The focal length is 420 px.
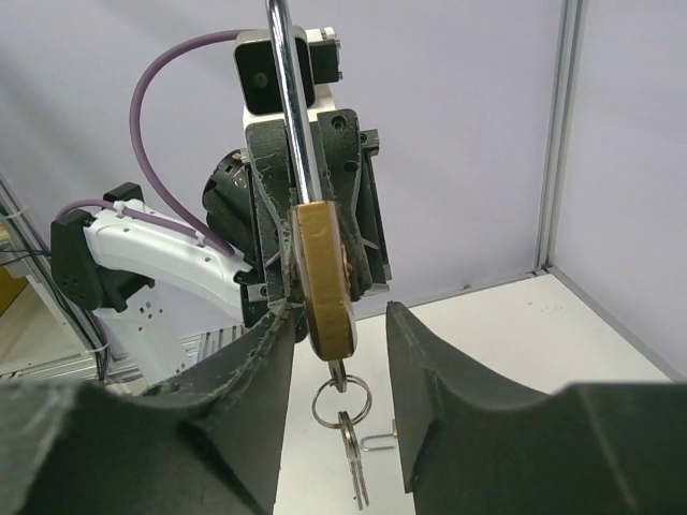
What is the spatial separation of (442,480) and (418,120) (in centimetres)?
77.4

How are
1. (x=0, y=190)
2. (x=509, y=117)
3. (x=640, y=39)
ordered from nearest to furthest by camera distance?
(x=640, y=39), (x=0, y=190), (x=509, y=117)

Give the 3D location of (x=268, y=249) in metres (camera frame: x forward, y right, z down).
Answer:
(0.212, -0.039, -0.006)

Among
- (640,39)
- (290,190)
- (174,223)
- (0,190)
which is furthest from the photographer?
(0,190)

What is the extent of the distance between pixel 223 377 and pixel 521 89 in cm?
85.4

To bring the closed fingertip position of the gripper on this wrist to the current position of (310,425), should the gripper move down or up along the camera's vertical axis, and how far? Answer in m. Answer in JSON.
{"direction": "down", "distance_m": 0.257}

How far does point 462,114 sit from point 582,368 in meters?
0.501

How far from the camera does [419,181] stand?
2.749 ft

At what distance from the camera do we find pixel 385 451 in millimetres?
635

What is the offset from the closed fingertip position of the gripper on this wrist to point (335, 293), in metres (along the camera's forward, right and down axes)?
(-0.031, -0.001, -0.008)

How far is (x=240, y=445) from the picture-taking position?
7.0cm

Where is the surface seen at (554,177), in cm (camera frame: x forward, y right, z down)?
(87.0, 43.8, -17.4)

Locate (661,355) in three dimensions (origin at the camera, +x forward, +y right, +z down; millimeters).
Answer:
(712, 546, 164)

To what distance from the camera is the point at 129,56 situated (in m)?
0.641

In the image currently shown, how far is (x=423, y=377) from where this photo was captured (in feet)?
0.270

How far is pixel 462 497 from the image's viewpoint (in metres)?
0.065

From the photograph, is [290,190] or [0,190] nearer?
[290,190]

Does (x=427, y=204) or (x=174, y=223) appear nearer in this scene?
(x=174, y=223)

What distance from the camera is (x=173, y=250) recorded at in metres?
0.381

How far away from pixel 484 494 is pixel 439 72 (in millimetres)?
784

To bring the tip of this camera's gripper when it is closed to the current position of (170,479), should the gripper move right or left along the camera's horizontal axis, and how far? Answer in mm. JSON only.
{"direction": "left", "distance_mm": 20}

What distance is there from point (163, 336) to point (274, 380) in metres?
0.478

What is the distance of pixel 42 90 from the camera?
2.111 ft

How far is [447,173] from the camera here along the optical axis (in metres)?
0.839

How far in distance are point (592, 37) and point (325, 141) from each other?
2.402ft

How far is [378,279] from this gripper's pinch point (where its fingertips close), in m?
0.072

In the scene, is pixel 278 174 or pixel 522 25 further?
pixel 522 25
